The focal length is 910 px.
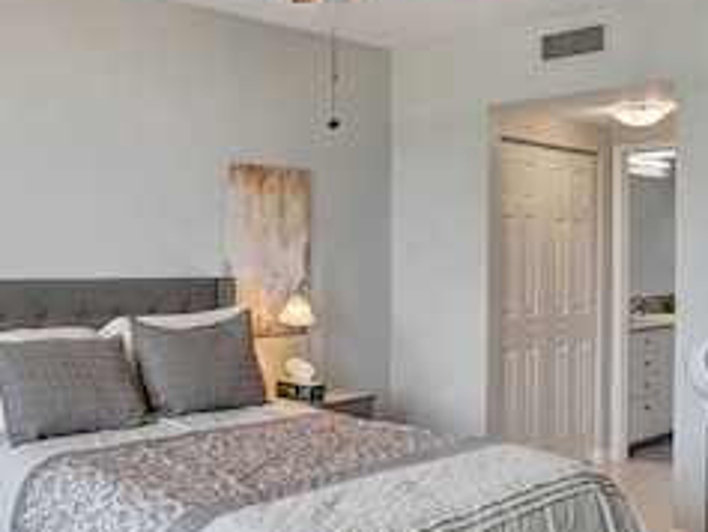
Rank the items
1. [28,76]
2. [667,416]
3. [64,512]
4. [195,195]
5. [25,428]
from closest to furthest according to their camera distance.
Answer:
[64,512]
[25,428]
[28,76]
[195,195]
[667,416]

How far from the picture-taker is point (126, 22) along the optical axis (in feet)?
14.0

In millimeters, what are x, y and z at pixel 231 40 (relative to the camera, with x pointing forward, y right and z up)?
(4773, -661, 1190)

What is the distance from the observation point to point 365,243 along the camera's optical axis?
5608mm

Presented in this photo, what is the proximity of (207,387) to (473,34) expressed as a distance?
2.75 metres

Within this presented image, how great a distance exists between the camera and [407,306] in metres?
5.75

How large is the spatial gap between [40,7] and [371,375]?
9.65 ft

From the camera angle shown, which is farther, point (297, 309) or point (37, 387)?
point (297, 309)

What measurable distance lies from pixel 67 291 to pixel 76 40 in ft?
3.84

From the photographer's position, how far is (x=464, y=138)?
18.1 feet

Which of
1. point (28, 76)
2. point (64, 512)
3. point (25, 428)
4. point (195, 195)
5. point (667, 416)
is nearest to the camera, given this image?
point (64, 512)

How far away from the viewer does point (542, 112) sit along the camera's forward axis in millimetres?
5633

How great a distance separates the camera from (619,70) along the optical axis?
4.93 m

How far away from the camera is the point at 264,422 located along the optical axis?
3628 mm

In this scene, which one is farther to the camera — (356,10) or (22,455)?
(356,10)

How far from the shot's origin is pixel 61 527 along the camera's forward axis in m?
2.62

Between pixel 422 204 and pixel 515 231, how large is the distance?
570 mm

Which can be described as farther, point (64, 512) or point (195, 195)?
point (195, 195)

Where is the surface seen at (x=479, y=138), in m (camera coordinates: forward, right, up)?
(5.45, 0.67, 0.72)

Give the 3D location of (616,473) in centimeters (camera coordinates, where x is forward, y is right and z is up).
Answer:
(628, 160, -132)

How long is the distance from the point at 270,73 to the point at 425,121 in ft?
3.65

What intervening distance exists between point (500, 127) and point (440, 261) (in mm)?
846

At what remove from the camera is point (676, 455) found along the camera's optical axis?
480 centimetres
